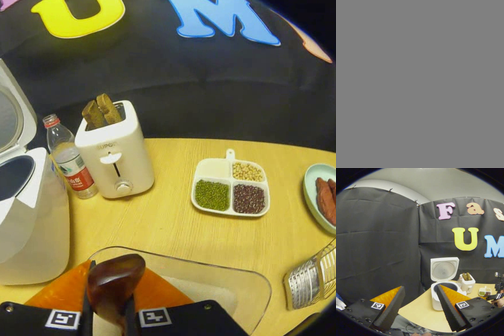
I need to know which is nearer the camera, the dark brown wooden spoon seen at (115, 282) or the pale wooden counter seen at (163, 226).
The dark brown wooden spoon.
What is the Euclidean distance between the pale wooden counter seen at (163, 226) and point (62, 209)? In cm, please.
19.4 cm.
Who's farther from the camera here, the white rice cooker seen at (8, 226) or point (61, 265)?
Point (61, 265).
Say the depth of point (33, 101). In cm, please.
53.5 cm.
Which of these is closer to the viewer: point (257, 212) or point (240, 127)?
Point (257, 212).
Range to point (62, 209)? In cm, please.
29.3 cm.
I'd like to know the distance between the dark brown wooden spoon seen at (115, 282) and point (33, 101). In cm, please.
76.0 cm.
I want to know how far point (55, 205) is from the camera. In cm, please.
26.6 cm.
